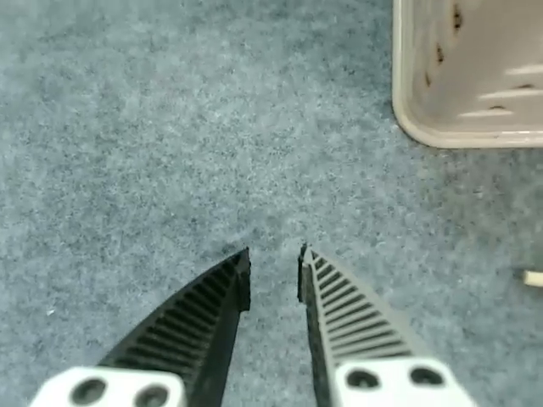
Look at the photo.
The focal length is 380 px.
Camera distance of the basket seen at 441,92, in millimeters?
100 millimeters

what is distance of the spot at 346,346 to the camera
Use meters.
0.082 meters

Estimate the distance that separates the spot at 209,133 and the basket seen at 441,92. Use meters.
0.084 meters

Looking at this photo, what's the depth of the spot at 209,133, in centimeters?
15.0 centimeters

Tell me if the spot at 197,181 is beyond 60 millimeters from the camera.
Yes

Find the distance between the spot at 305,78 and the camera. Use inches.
5.7 inches

